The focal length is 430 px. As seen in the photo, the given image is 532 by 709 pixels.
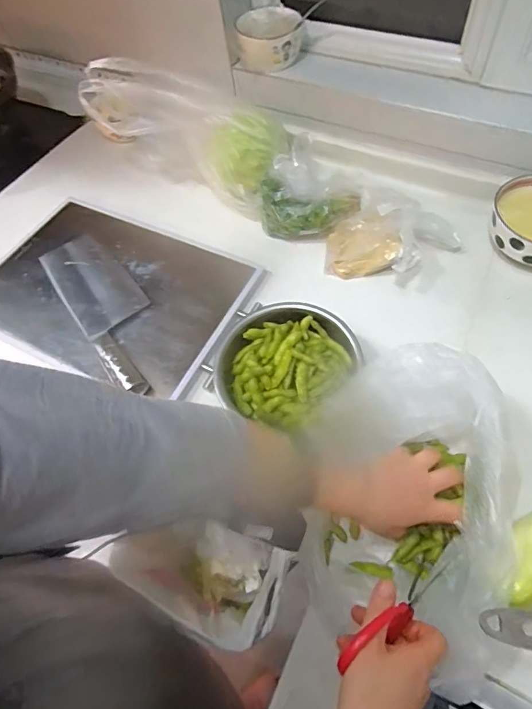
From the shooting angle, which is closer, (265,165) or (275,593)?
(275,593)

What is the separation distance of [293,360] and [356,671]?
30.5 centimetres

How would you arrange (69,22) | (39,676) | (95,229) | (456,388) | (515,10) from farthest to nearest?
(69,22), (95,229), (515,10), (456,388), (39,676)

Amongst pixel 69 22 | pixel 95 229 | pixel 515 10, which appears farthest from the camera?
pixel 69 22

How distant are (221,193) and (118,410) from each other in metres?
0.57

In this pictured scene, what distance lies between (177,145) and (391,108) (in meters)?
0.38

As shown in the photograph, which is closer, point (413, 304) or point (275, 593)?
point (275, 593)

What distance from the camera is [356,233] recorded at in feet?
2.08

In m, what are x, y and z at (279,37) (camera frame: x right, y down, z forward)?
(0.022, -0.535, 0.678)

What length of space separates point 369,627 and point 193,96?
773 mm

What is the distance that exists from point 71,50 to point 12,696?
1519 mm

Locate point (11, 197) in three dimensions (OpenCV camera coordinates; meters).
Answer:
(-0.506, -0.318, 0.877)

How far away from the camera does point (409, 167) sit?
730 millimetres

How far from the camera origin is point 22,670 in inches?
14.16

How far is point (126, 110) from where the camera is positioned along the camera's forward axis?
2.446 ft

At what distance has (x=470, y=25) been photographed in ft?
2.00

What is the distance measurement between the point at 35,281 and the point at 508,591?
0.76 metres

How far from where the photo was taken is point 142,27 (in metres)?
1.22

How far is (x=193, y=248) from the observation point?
0.72m

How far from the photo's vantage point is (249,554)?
709 millimetres

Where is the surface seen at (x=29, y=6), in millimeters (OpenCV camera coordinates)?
(-625, -921, 1103)

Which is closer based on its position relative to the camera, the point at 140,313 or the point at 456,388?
the point at 456,388

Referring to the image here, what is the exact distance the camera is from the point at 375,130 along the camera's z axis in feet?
2.35
